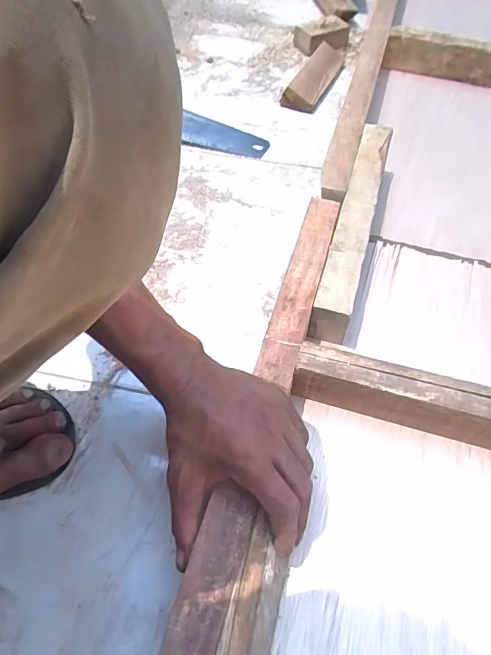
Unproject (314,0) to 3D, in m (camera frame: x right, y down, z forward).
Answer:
(0.160, -0.761, 1.030)

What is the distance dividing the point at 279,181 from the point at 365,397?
0.385 m

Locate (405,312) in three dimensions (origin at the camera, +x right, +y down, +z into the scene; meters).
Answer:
(0.178, -0.017, 0.492)

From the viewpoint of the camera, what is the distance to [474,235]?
54.9 cm

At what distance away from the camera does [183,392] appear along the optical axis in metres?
0.334

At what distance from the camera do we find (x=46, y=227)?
0.320 feet

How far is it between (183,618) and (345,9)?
1.167 metres

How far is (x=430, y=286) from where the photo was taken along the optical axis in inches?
20.21

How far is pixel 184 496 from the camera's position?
0.326 m

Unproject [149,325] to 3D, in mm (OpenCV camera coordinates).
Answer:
(-71, -2, 330)

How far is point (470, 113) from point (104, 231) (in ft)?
2.612

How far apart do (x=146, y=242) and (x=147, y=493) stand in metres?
0.318

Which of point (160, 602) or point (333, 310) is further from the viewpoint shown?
point (333, 310)

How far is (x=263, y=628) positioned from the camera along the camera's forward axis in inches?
11.54

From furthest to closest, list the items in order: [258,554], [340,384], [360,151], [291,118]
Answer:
[291,118]
[360,151]
[340,384]
[258,554]

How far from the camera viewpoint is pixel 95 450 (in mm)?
420

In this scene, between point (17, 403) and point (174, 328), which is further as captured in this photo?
point (17, 403)

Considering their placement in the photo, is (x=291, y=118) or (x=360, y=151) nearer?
(x=360, y=151)

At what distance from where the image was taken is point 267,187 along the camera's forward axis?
0.640 meters

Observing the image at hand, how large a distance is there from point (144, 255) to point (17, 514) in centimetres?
35.0

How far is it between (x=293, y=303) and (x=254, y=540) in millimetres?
211

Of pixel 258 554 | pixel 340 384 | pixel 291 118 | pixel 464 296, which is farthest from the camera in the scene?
pixel 291 118

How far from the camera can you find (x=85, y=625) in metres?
0.341
